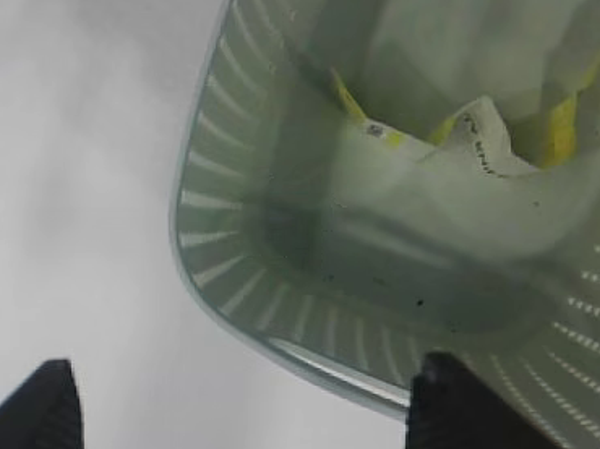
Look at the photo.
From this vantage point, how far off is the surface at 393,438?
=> around 301 mm
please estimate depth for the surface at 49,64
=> around 305 mm
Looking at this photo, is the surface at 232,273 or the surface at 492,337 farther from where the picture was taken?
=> the surface at 492,337
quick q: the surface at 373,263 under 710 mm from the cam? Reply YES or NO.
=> YES
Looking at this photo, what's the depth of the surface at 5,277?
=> around 302 mm
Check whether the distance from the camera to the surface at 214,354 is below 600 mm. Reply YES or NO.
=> YES
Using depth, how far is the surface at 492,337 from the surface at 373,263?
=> around 50 mm
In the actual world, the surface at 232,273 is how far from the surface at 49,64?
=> around 122 mm
